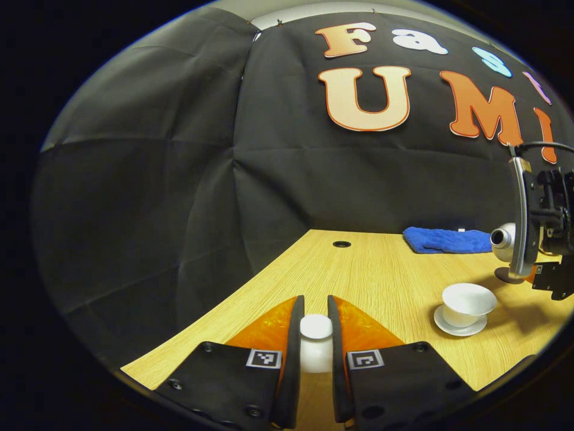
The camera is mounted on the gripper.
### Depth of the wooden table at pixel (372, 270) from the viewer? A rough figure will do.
380 millimeters

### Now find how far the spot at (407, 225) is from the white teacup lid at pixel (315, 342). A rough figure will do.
645 millimeters

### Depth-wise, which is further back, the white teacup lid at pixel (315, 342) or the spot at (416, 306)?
the spot at (416, 306)

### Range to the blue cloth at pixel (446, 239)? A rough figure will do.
433 millimeters

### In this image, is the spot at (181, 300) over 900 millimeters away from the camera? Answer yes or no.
no

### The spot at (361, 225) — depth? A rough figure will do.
642 millimeters

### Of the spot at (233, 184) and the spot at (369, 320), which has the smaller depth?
the spot at (369, 320)

